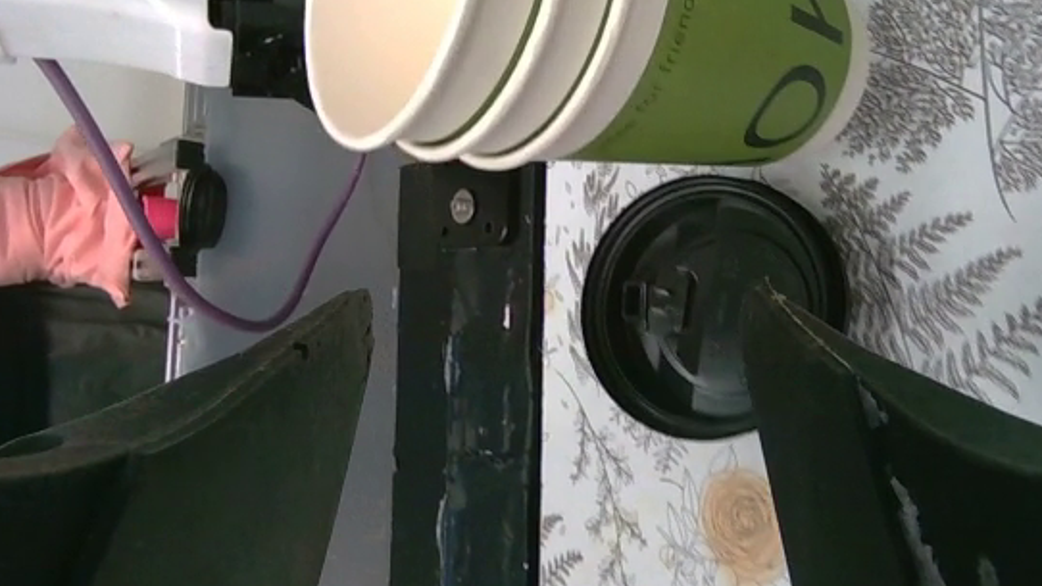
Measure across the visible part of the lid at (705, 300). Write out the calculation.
Actual size ≈ 9.5 cm
Edge pixels: (615, 400), (794, 202)
Size in the image = sqrt((794 - 615)^2 + (400 - 202)^2) = 267 px
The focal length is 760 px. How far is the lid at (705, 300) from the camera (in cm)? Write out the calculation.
Depth = focal length * actual size / size in the image = 760 * 9.5 / 267 = 27.0 cm
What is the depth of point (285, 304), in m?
0.583
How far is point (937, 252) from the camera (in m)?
0.245
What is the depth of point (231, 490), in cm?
8.7
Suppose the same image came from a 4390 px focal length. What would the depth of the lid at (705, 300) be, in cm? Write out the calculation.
Depth = focal length * actual size / size in the image = 4390 * 9.5 / 267 = 156.2 cm
